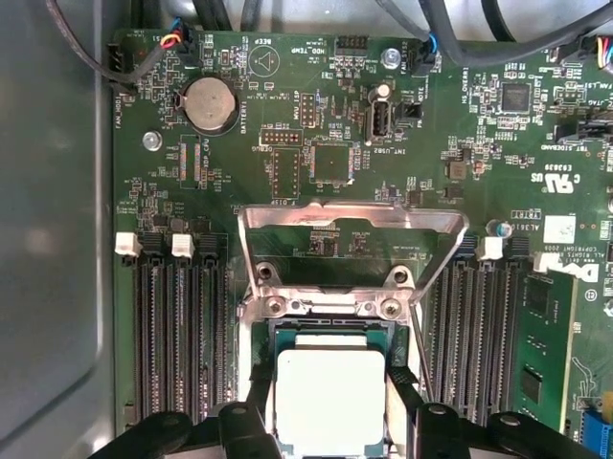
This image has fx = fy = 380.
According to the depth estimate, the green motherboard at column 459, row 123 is 15.6 cm from the camera.
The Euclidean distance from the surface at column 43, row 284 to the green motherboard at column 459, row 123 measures 16.4 cm.
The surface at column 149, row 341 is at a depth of 15.9 cm.
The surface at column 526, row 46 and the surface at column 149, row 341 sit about 19.3 cm from each other.
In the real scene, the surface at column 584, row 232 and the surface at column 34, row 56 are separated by 21.3 cm, point to point.
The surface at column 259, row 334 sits 16.0 cm from the camera.
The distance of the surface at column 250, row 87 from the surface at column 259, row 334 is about 10.2 cm.
